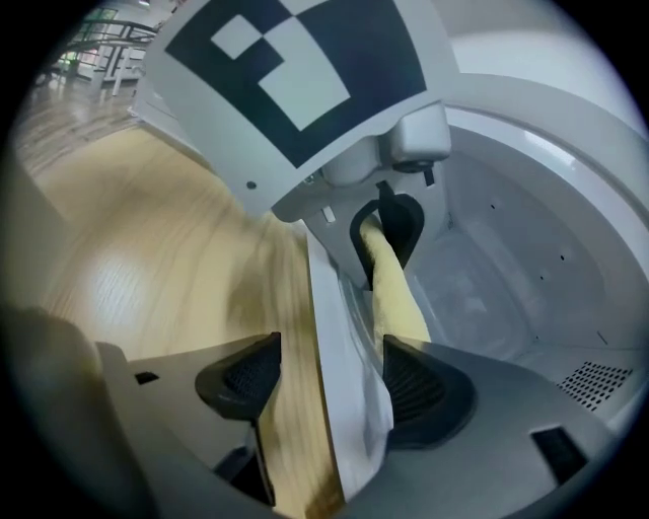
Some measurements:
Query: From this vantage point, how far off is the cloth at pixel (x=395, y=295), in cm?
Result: The cloth at pixel (x=395, y=295) sits about 9.9cm away.
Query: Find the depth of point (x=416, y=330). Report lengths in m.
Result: Maybe 0.087m.
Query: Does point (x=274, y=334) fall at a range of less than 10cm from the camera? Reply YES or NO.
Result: YES
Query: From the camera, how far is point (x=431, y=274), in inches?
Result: Estimated at 12.2in.
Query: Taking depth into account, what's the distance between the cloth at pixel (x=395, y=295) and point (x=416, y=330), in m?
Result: Roughly 0.028m in a straight line.
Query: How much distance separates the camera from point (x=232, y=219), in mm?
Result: 152mm or so.
